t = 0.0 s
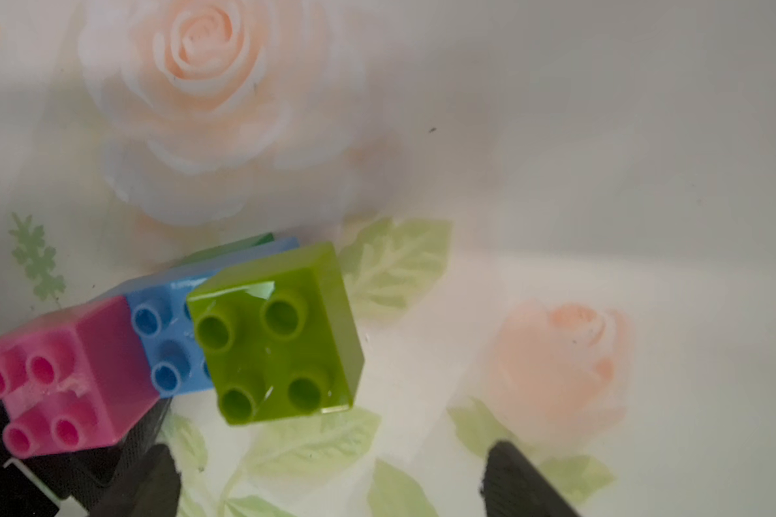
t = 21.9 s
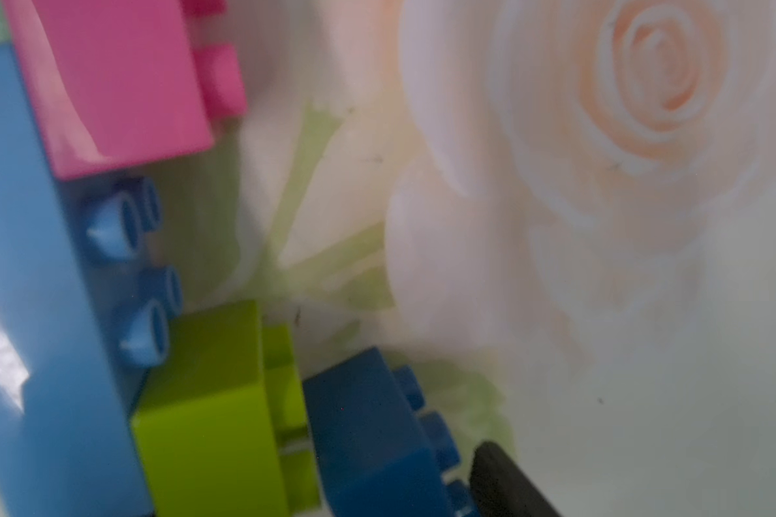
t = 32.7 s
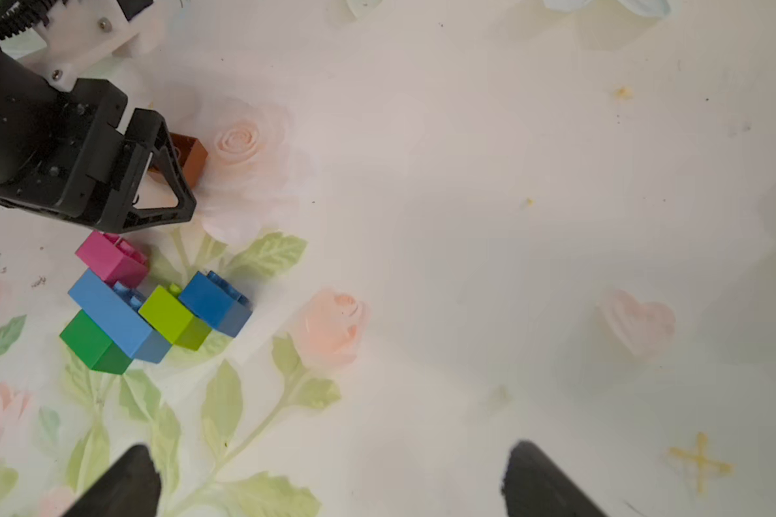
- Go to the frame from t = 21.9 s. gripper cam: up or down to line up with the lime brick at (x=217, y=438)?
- Up
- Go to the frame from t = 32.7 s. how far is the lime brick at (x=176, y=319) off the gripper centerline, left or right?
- Left by 3.7in
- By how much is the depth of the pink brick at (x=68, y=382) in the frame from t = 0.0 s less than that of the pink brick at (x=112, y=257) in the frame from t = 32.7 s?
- 6.8in
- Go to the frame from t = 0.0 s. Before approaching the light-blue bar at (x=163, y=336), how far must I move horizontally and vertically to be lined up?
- Left by 1.9in, up by 0.1in
